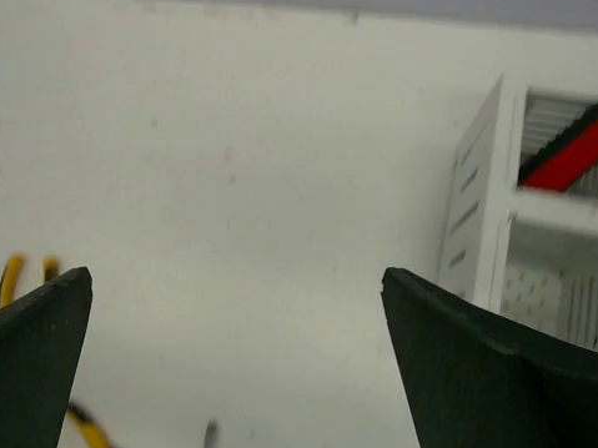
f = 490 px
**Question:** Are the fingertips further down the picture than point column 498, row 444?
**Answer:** no

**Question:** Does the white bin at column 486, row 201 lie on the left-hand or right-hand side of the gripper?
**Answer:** right

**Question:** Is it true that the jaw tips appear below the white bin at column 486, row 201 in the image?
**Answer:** yes

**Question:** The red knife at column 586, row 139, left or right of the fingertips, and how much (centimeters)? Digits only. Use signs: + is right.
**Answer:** 23.2

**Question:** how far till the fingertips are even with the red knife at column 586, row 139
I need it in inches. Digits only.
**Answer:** 6.4

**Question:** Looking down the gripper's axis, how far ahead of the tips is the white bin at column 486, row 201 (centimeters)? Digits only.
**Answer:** 11.8

